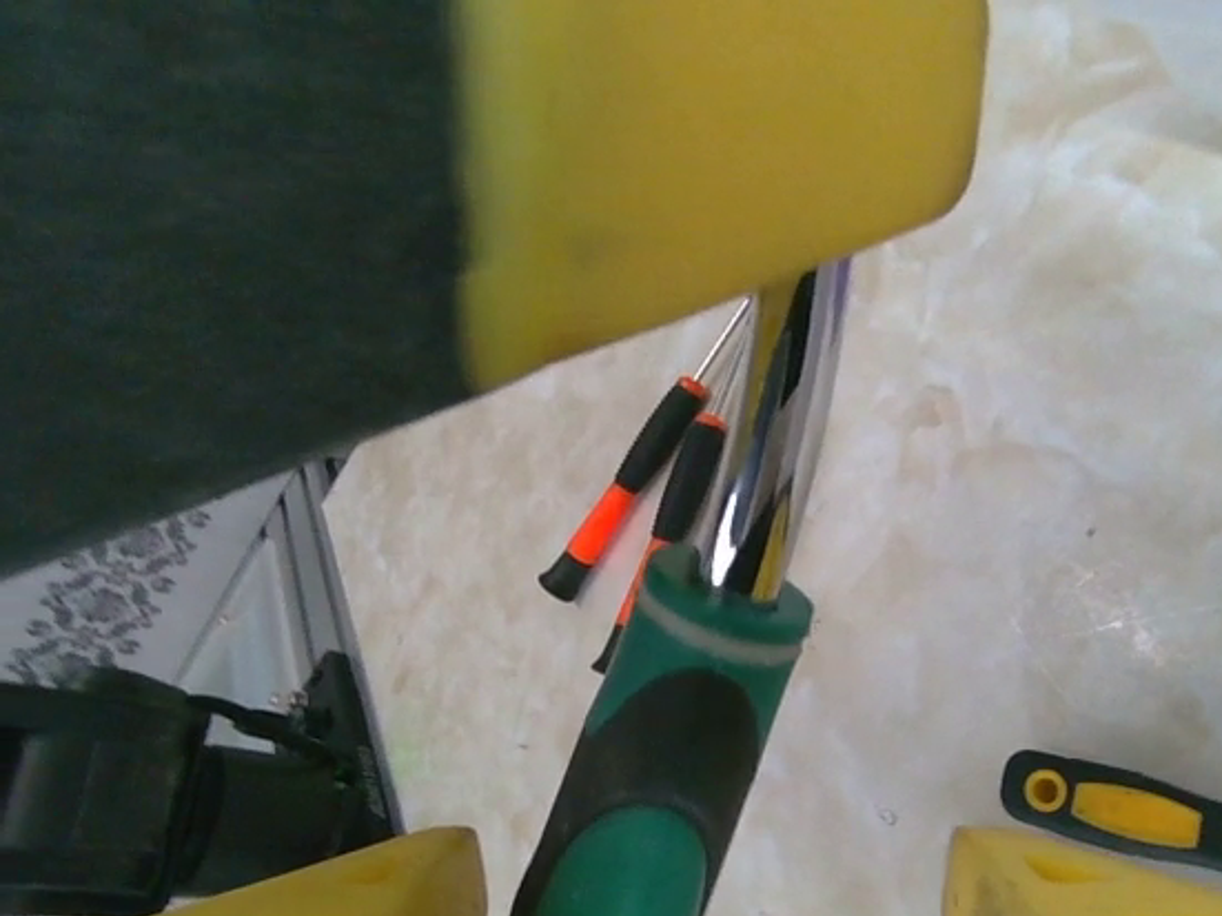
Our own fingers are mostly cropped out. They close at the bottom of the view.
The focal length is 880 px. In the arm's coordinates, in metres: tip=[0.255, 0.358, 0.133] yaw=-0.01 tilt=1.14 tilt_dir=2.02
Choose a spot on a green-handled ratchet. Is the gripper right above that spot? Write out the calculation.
Green-handled ratchet: at (666, 843)
Spot straight below the gripper: (716, 871)
Offset right in the image ≈ 0.010 m (as if seen from straight overhead; perspective puts the point's pixel left of the landing spot)
Offset up in the image ≈ -0.001 m
Image right, in the arm's axes = (cos(yaw), sin(yaw)) = (cos(-0.01), sin(-0.01)) = (1.000, -0.010)
Image up, in the arm's axes = (-sin(yaw), cos(yaw)) = (0.010, 1.000)
Move = offset right × image right + offset up × image up = 0.010 × (1.000, -0.010) + (-0.001) × (0.010, 1.000) = (0.010, -0.001) m
New position = tip + move = (0.255, 0.358) + (0.010, -0.001) = (0.265, 0.357) m
Distance to move = √(0.010² + (-0.001)²) = 0.010 m
Lined up (within 0.02 m)? 0.010 < 0.02, so yes
